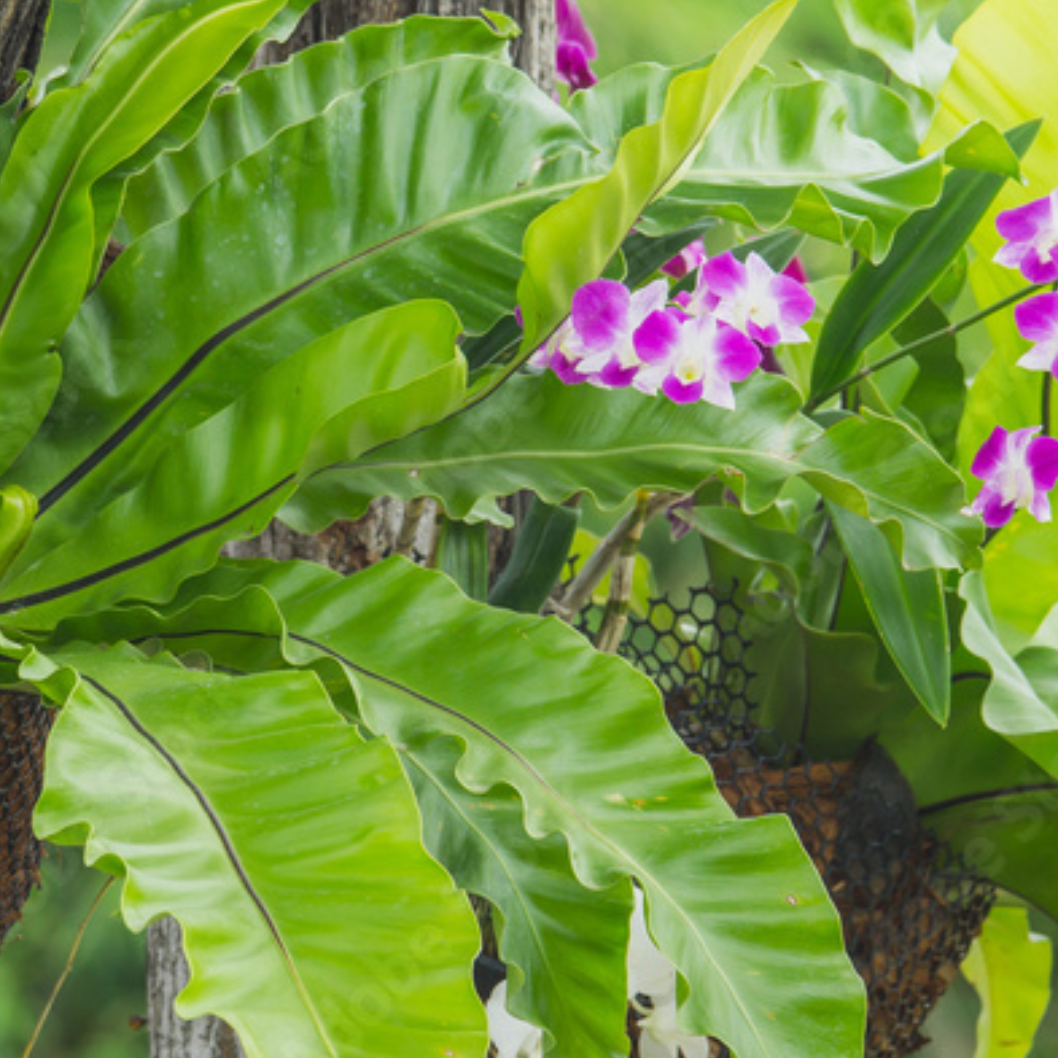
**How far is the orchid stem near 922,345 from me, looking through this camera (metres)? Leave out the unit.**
1.36

